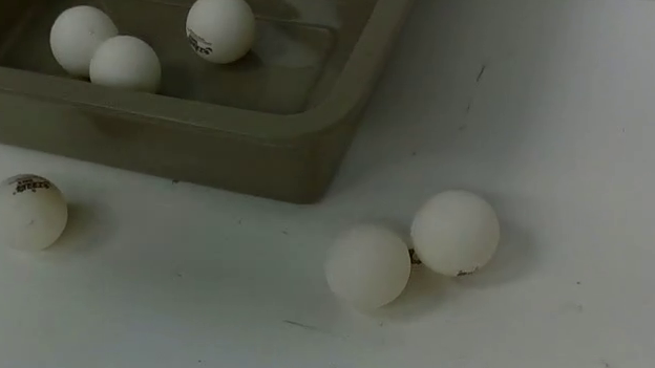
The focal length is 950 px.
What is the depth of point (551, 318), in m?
0.434
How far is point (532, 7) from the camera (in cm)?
55.3
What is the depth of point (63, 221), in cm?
49.9
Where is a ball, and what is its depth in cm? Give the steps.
Position in the image: (223, 24)
Opposite edges: (186, 27), (255, 27)
Size in the image = 255 - 186 = 69 px
True size: about 3.9 cm
Distance = focal length * true size / size in the image = 950 * 3.9 / 69 = 53.7 cm
